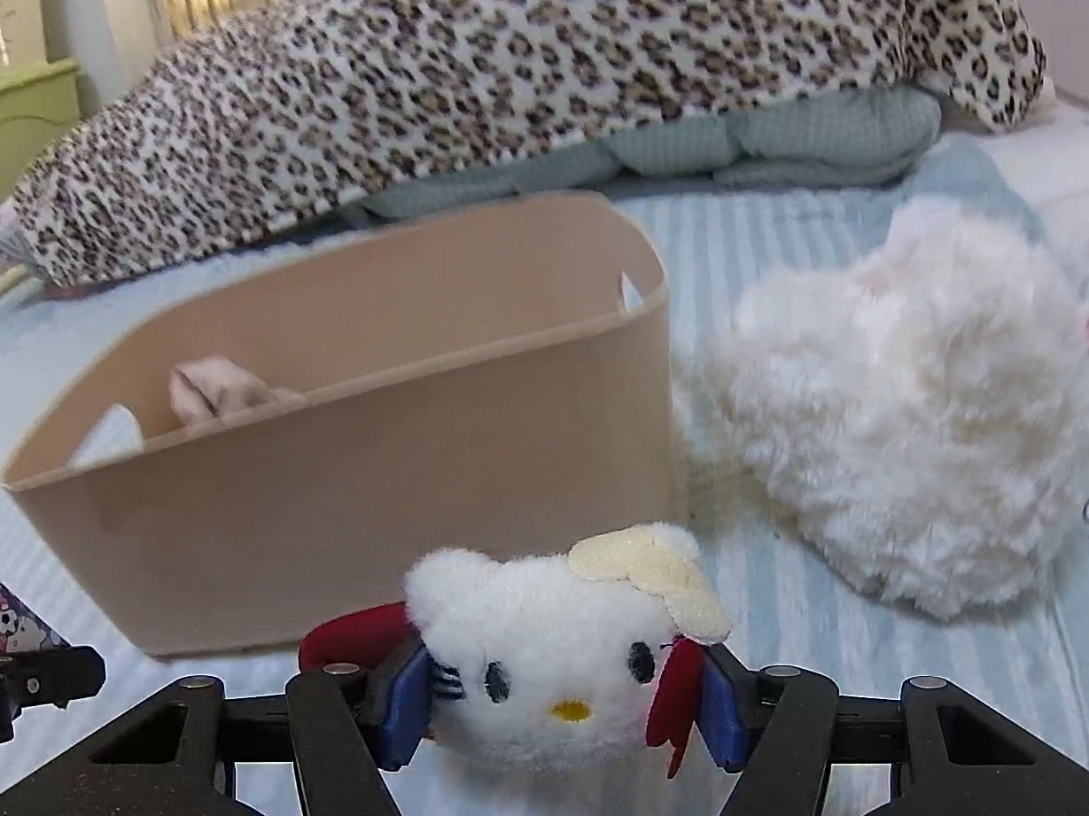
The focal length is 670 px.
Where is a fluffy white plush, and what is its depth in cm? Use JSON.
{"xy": [914, 434], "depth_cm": 20.6}
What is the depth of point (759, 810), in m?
0.062
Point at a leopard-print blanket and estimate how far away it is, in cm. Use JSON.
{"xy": [533, 54], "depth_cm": 57.2}
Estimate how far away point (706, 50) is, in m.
0.550
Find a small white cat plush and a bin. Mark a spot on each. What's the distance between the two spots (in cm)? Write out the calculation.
Small white cat plush: pixel (560, 657), depth ≈ 11.6 cm
Bin: pixel (354, 505), depth ≈ 21.4 cm
Difference in the image plane ≈ 7.4 cm
Depth difference = 21.4 - 11.6 = 9.8 cm
Distance = √(difference in the image plane² + depth difference²) = √(7.4² + 9.8²) = 12.3 cm
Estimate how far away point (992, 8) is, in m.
0.456
